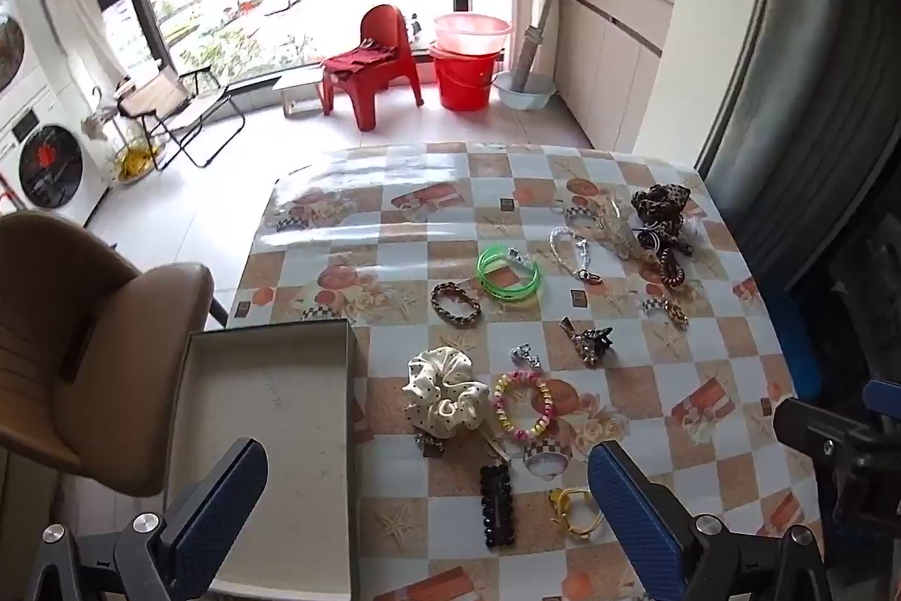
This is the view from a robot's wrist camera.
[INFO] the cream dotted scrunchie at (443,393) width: 7.1 centimetres.
